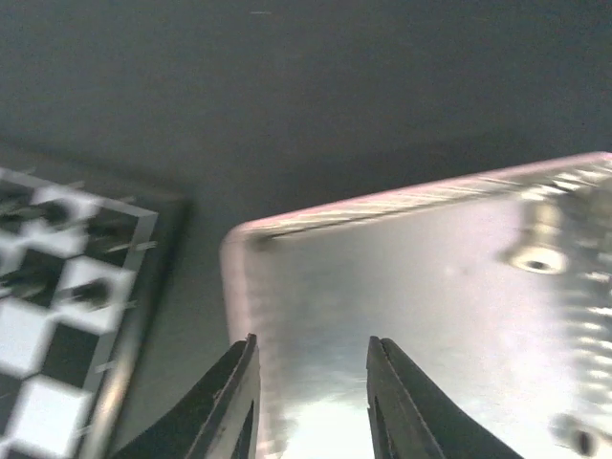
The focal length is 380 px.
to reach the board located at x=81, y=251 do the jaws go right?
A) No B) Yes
A)
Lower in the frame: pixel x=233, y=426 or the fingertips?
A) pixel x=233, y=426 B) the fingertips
A)
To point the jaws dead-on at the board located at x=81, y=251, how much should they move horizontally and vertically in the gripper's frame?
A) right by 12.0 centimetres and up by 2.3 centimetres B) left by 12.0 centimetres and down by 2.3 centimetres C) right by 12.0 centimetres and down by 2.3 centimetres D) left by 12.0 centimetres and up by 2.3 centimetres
B)
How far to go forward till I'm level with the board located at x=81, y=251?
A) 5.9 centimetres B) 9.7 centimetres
B)
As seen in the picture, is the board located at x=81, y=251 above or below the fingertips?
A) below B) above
B)
